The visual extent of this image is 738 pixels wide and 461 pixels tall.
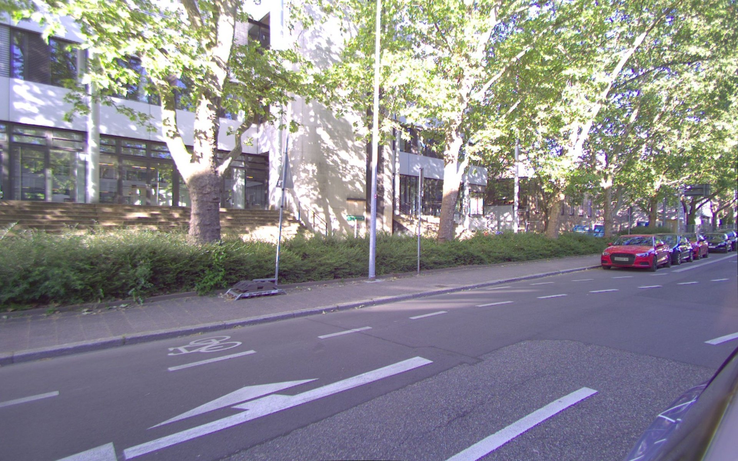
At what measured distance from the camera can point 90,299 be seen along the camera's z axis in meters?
6.71

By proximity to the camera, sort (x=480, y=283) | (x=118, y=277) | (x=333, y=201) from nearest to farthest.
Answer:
1. (x=118, y=277)
2. (x=480, y=283)
3. (x=333, y=201)

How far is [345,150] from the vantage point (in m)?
20.2

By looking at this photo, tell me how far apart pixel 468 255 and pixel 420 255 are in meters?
2.66

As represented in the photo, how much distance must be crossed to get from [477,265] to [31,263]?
12.4m

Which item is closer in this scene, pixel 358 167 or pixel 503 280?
pixel 503 280

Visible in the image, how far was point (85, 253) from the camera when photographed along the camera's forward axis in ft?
22.6

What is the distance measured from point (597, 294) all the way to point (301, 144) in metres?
14.4

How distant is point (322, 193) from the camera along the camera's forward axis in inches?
759

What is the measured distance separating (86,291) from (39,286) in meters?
0.67

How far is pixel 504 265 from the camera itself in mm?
14819

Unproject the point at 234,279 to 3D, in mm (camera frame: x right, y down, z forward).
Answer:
(-2856, 1131, 8425)

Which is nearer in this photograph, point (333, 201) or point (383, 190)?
point (333, 201)

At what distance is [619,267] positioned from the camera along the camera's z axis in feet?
50.4

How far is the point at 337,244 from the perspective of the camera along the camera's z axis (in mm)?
11337

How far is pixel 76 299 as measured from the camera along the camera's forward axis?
6.51 meters

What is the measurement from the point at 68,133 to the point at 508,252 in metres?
22.9

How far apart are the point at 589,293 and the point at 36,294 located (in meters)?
11.1

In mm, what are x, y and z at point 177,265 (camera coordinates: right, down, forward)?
(-3690, 750, 7529)

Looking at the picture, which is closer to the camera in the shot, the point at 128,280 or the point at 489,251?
the point at 128,280

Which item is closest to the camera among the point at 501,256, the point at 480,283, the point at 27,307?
the point at 27,307

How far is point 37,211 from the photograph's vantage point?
40.6 feet

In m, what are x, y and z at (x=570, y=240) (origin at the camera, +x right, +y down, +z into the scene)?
(10.62, 0.72, 19.61)
